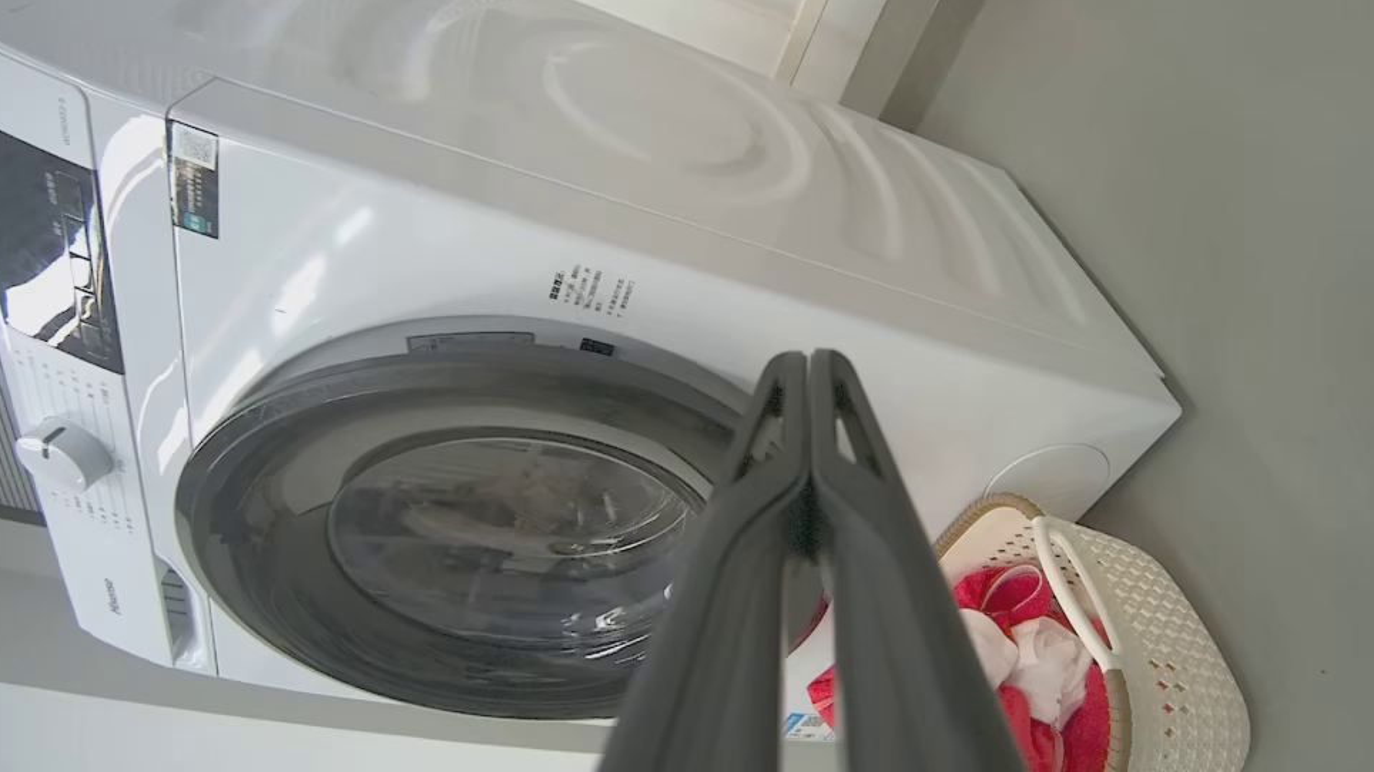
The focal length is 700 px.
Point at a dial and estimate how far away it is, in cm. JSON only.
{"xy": [62, 455], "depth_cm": 47.0}
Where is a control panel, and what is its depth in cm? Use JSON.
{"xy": [40, 247], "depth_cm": 40.1}
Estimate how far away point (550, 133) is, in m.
0.507
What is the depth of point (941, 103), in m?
1.226
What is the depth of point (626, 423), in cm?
46.6
